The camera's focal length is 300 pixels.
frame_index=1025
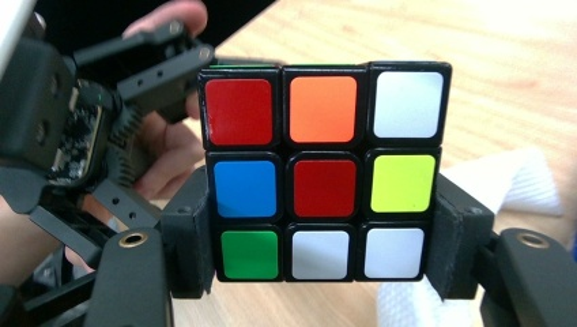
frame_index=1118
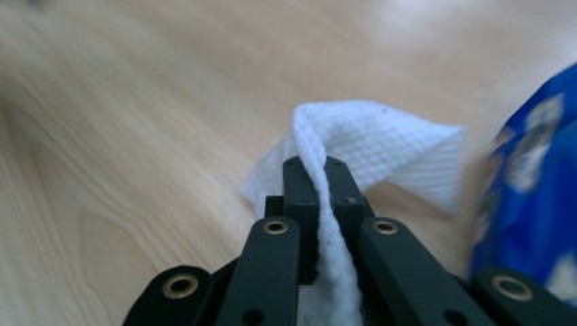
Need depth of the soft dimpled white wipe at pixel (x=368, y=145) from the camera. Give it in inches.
4.2 inches
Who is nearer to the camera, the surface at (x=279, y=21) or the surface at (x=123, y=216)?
The surface at (x=123, y=216)
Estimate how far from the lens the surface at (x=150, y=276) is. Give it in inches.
4.7 inches
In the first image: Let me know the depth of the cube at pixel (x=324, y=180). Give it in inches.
3.0 inches
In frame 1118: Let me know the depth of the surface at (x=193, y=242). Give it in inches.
5.0 inches
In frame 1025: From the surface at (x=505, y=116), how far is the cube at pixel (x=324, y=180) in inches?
9.0 inches
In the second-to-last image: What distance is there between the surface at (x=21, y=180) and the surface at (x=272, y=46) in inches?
13.3 inches
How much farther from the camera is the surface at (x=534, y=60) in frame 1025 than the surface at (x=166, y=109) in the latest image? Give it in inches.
2.9 inches
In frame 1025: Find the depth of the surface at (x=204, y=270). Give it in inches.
2.9 inches
